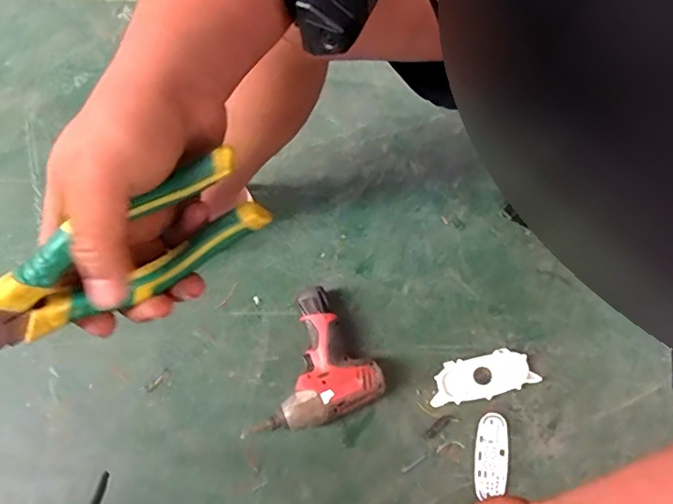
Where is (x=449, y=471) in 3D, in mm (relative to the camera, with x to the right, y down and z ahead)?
(150, 293, 726)

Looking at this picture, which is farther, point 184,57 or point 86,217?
point 184,57

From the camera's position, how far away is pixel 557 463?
73.0cm

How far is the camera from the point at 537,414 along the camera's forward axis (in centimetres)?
75.2

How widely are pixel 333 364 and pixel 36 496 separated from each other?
0.430 metres

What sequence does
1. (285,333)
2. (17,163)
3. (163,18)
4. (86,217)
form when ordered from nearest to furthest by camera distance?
(86,217)
(163,18)
(285,333)
(17,163)

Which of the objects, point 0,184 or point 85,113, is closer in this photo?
point 85,113

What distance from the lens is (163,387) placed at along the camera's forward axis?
0.760 m

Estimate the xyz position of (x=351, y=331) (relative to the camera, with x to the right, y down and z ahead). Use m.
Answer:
(0.022, 0.115, 0.783)

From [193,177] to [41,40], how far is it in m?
0.914

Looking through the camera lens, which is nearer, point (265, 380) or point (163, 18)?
point (163, 18)

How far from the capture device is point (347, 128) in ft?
3.010

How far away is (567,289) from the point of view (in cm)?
80.6

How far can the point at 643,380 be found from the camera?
2.480ft

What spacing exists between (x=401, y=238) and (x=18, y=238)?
0.622 meters

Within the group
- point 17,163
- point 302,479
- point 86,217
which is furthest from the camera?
point 17,163

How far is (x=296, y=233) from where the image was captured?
0.849 meters

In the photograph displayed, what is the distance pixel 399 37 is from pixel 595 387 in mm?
568

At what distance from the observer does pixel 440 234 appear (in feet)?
2.773

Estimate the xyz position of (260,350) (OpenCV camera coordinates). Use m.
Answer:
(-0.110, 0.141, 0.779)

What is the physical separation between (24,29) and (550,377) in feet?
3.499

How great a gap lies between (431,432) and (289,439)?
7.60 inches

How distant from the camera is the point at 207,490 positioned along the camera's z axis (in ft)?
2.328
